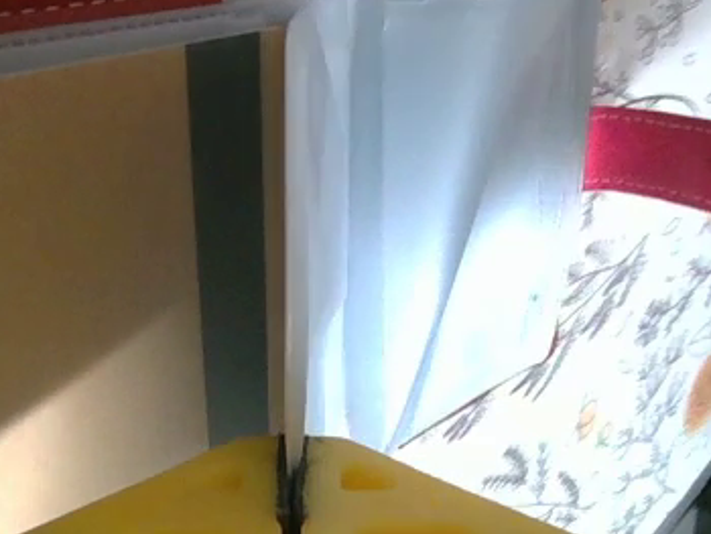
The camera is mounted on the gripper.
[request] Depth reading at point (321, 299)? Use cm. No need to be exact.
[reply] ~14 cm
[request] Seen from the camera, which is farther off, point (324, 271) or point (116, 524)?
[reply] point (324, 271)
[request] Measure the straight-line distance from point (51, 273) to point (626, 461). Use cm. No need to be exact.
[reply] ~25 cm
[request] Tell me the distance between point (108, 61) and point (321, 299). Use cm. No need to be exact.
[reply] ~6 cm
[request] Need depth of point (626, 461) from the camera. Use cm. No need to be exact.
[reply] ~30 cm
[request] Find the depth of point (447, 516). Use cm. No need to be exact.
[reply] ~7 cm
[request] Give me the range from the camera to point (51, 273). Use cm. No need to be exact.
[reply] ~10 cm
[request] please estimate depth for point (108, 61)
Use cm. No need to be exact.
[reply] ~9 cm
